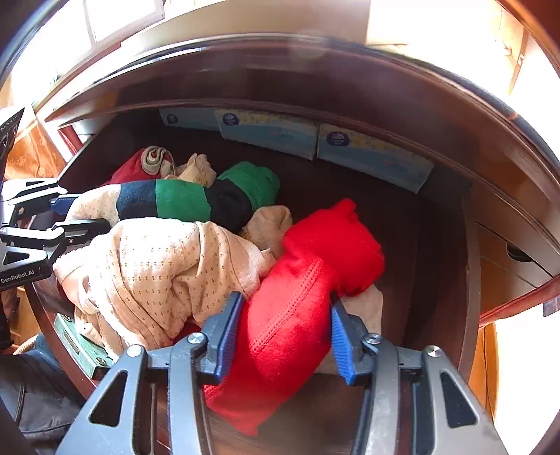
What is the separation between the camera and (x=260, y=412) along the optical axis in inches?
3.22

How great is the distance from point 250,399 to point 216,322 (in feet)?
0.139

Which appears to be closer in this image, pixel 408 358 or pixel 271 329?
pixel 408 358

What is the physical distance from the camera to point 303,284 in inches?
3.81

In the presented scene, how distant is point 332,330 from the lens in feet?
0.308

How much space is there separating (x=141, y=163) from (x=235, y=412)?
0.621 feet

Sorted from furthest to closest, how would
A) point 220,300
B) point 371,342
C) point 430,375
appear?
1. point 220,300
2. point 371,342
3. point 430,375

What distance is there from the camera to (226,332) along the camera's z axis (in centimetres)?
7.6

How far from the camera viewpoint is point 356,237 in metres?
0.116

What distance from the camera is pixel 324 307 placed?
0.310 ft

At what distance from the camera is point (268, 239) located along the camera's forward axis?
13.6 centimetres

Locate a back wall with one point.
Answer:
(262, 75)

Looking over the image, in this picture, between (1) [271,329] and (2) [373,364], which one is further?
(1) [271,329]

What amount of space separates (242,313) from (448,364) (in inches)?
3.55

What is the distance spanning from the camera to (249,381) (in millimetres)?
80

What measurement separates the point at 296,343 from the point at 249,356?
0.84 inches

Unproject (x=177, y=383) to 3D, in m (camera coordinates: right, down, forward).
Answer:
(-0.032, 0.042, 0.048)

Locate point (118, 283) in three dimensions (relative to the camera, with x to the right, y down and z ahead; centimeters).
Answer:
(-7.9, 2.0, 7.9)
